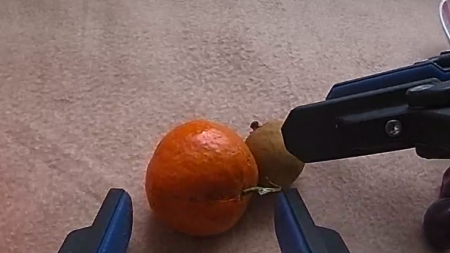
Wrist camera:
Question: Of two statements, 'the cloth at column 37, row 82 is left of the centre' and 'the cloth at column 37, row 82 is right of the centre', which is true, the second or the first?
Answer: the first

Question: Which image direction, right or left, takes a centred tool away from the cloth at column 37, row 82?
Answer: right

